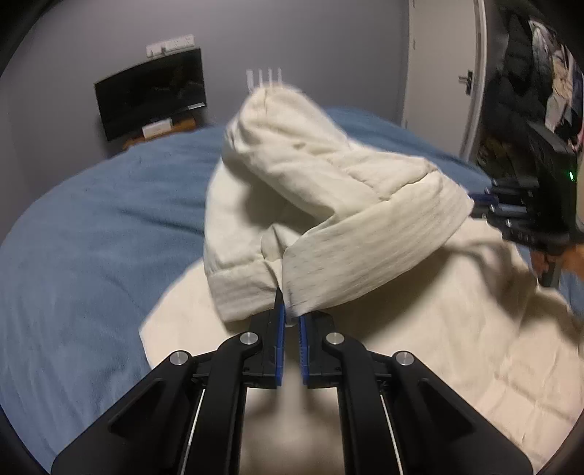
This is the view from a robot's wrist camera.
[request] Please tell me the depth of the dark flat screen near (x=152, y=97) as seen from the camera. (Unit: inches) Leave out the unit. If something is missing from the image, reply "skip".
[reply] 38.3
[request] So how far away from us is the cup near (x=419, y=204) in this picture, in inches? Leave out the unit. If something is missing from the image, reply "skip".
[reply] skip
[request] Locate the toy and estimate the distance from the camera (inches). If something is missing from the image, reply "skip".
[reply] skip
[request] how far away is the point at (x=220, y=52) from the camera in this shot
(Unit: inches) Leave out the unit.
[reply] 40.2
